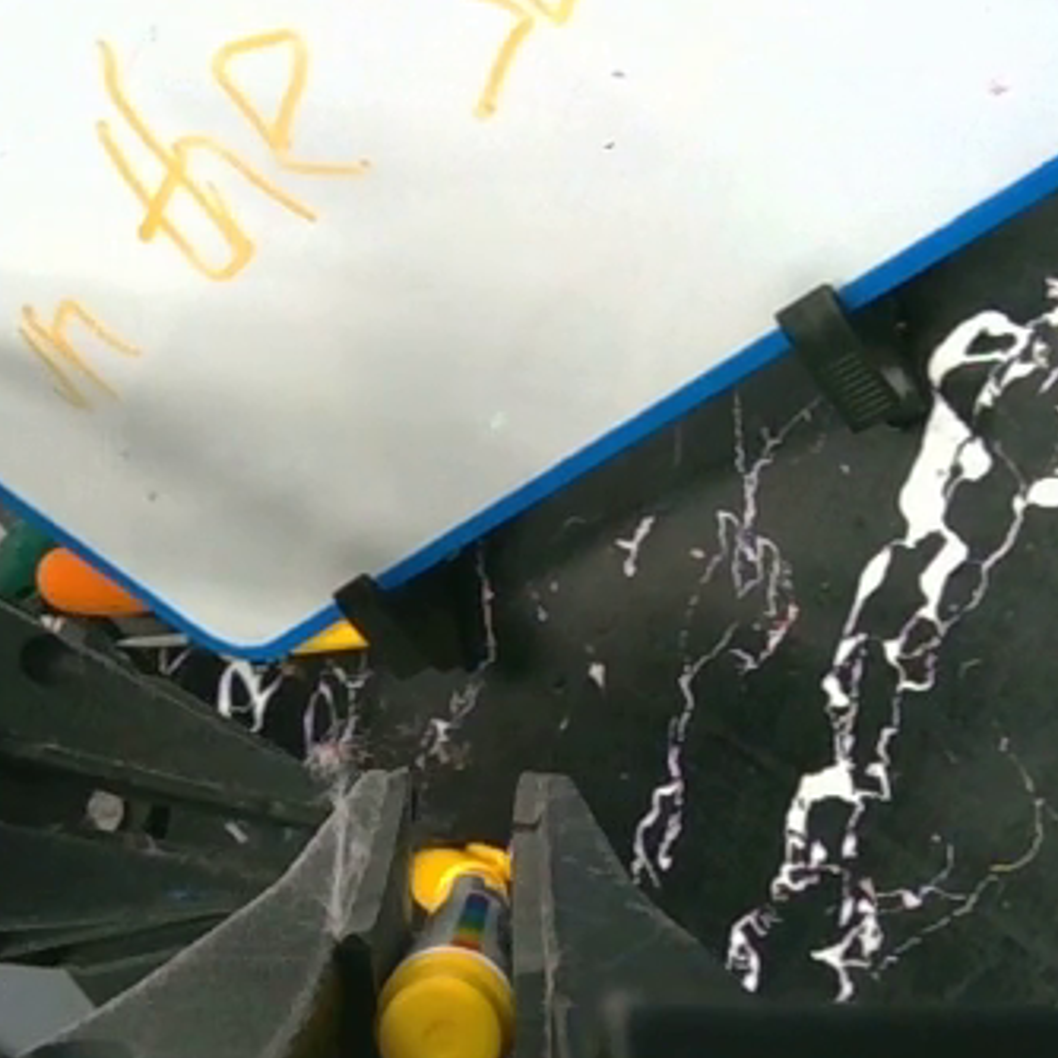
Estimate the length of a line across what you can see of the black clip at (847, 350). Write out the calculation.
True size ~ 3.4 cm
Opposite edges: (809, 292), (898, 426)
Apparent size = sqrt((898 - 809)**2 + (426 - 292)**2) = 161 px
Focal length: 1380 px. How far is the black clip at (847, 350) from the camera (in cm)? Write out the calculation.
Distance from the camera = focal length * true size / apparent size = 1380 * 3.4 / 161 = 29.1 cm
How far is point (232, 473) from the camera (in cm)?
36.5
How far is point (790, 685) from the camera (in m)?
0.319
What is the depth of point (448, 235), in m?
0.294
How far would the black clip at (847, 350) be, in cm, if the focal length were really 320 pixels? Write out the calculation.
Distance from the camera = focal length * true size / apparent size = 320 * 3.4 / 161 = 6.8 cm
